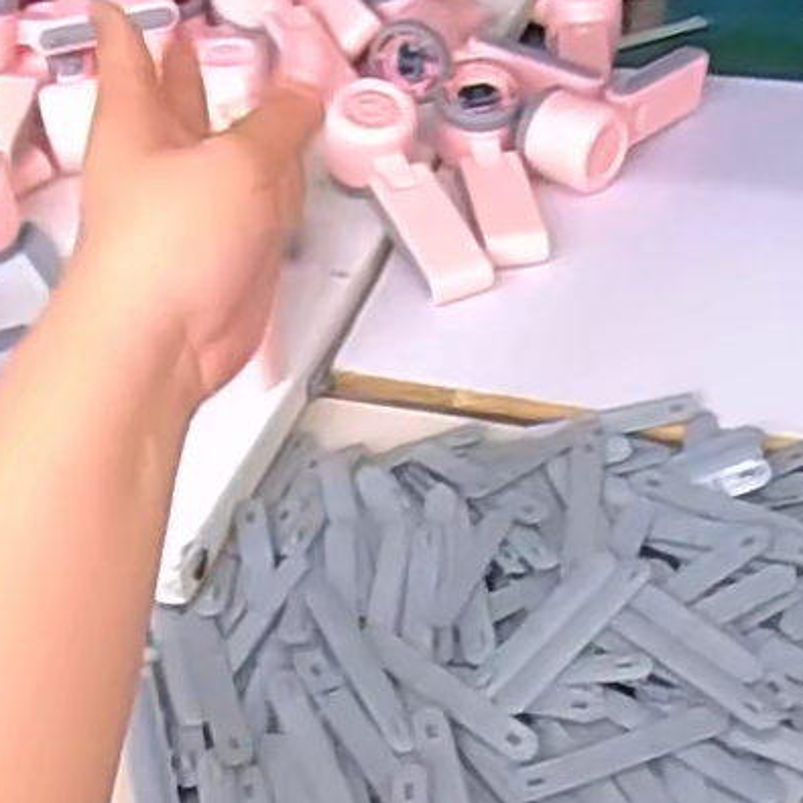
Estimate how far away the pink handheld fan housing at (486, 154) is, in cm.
76.9
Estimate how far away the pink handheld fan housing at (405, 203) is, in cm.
73.4
